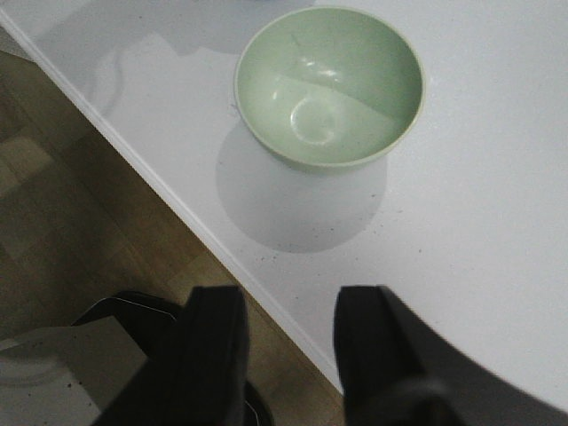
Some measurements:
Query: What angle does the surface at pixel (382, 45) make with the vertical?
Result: around 23 deg
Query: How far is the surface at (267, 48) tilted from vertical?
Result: around 21 deg
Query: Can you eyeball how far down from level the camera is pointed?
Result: around 70 deg
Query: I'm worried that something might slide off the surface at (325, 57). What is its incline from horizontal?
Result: around 44 deg
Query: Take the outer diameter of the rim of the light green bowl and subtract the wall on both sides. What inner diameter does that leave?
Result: around 12.3 cm
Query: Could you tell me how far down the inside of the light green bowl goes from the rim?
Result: around 5.5 cm
